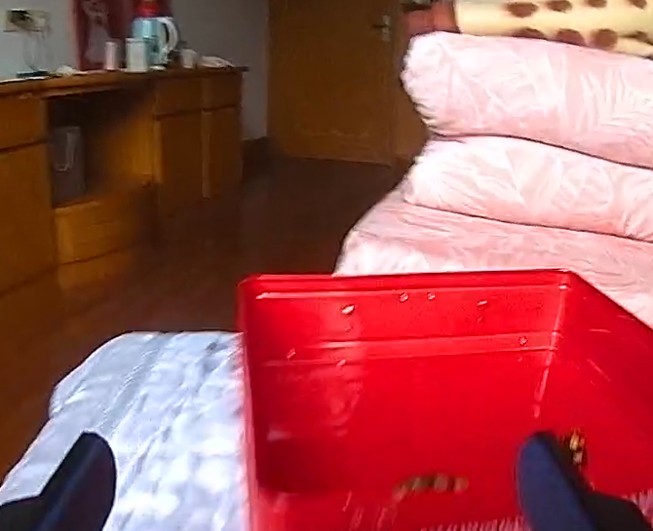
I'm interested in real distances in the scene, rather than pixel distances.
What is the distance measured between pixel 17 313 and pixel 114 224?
525mm

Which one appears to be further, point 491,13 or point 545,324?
point 491,13

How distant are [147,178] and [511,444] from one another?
2.161 meters

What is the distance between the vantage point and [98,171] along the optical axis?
2292 mm

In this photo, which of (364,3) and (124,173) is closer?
(124,173)

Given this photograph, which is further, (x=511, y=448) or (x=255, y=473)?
(x=511, y=448)

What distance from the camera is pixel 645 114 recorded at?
0.864m

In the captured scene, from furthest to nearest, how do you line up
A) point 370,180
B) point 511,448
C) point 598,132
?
point 370,180, point 598,132, point 511,448

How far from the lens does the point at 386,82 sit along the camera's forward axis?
3914 millimetres

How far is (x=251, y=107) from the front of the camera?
4.064 metres

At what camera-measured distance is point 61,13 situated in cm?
223.1

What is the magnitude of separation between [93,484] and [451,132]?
3.313 feet

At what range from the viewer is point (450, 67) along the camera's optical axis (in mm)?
959

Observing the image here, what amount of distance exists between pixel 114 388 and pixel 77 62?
2419mm

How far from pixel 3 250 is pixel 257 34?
114.89 inches

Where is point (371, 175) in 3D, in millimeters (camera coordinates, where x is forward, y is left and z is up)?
(3744, -285, 565)

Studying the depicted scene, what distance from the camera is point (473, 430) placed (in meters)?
0.363

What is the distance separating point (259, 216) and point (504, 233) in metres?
1.897

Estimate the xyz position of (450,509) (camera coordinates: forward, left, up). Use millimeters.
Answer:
(203, -46, -88)

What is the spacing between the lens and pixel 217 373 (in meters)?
0.411

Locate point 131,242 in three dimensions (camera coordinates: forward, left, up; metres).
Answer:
(2.130, 0.718, 0.090)

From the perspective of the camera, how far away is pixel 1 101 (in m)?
1.492

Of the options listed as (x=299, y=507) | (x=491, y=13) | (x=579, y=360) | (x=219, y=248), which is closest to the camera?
(x=299, y=507)
